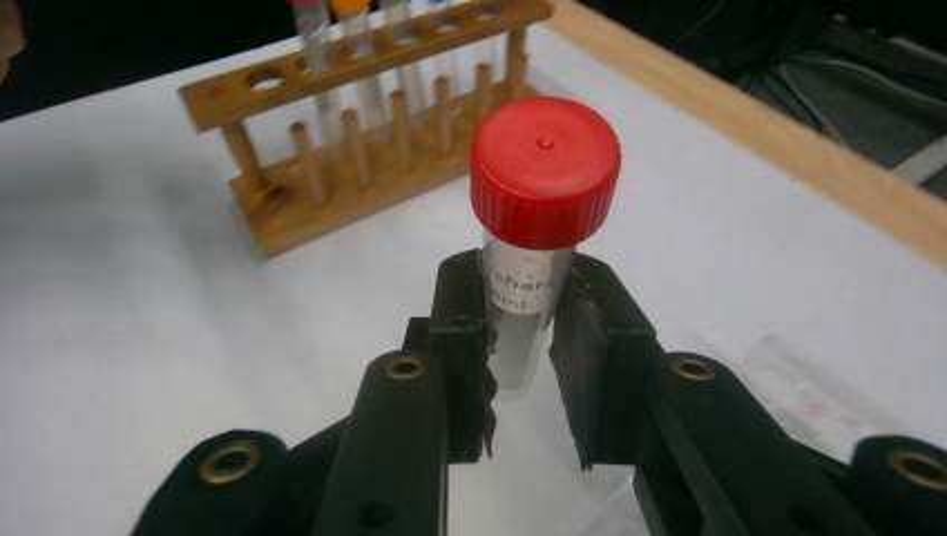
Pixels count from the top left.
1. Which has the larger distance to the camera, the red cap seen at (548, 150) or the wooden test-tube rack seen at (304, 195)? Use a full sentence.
When the red cap seen at (548, 150) and the wooden test-tube rack seen at (304, 195) are compared by camera distance, the farther is the wooden test-tube rack.
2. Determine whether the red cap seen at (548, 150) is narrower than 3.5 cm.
yes
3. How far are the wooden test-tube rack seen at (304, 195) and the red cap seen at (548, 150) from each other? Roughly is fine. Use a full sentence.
In the real scene, the wooden test-tube rack seen at (304, 195) and the red cap seen at (548, 150) are separated by 28 cm, point to point.
